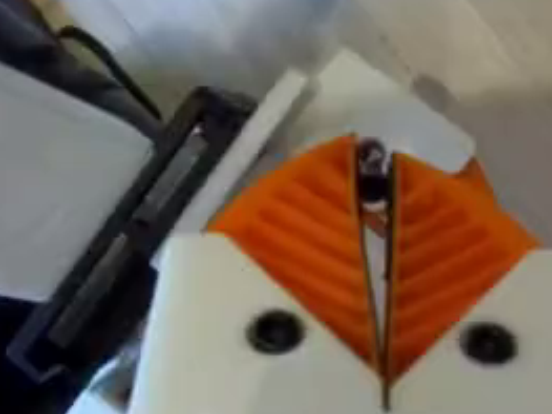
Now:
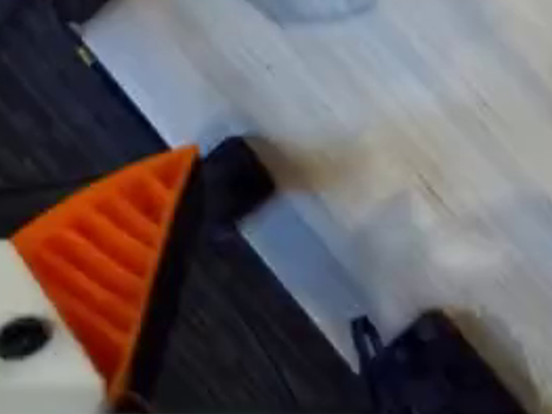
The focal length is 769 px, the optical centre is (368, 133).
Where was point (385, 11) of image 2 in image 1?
hidden
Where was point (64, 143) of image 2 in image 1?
hidden
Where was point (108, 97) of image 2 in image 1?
hidden
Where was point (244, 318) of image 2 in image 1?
hidden
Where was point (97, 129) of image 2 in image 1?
hidden
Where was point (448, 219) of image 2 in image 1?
out of view
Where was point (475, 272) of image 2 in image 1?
out of view
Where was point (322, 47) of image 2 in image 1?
hidden
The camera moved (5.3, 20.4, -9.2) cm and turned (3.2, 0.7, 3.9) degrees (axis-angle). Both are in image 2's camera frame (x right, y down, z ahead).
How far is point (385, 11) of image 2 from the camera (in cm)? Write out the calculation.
Same point in image 1: hidden, so can't triangulate
Depth by eye ≈ 49.0 cm
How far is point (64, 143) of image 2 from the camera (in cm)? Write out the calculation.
Same point in image 1: hidden, so can't triangulate
Depth by eye ≈ 138.3 cm
